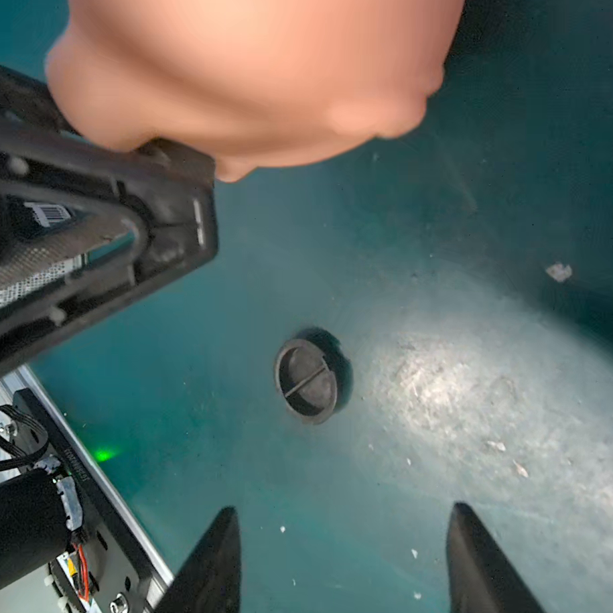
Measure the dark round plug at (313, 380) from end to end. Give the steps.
Physical size ≈ 3.4 cm
Endpoints: (291, 340), (332, 413)
Size in the image = sqrt((332 - 291)^2 + (413 - 340)^2) = 84 px
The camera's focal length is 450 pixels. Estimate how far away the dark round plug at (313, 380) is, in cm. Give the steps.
Distance from the camera = focal length * physical size / size in the image = 450 * 3.4 / 84 = 18.2 cm
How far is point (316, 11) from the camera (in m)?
0.08
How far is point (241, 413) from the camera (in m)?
0.23
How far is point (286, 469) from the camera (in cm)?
21.6
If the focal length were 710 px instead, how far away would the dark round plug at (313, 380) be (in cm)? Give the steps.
Distance from the camera = focal length * physical size / size in the image = 710 * 3.4 / 84 = 28.7 cm
